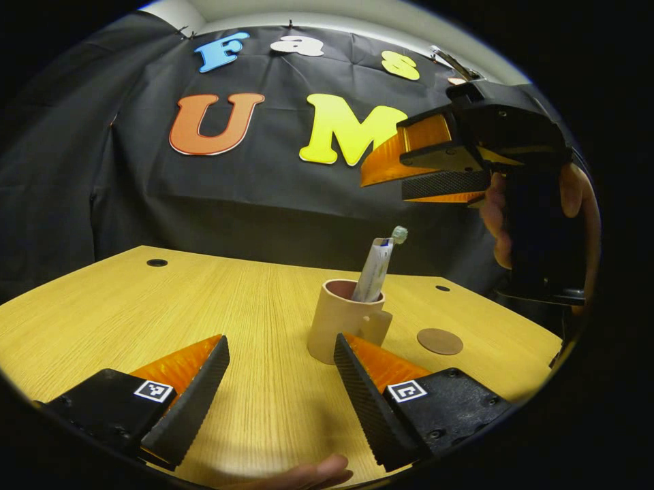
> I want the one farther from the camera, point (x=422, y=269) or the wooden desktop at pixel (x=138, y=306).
point (x=422, y=269)
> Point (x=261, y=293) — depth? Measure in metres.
roughly 0.397 meters
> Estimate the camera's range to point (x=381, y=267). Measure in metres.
roughly 0.196 meters
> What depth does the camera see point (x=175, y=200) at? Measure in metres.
roughly 0.492 meters
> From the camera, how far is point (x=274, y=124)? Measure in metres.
roughly 0.530 meters
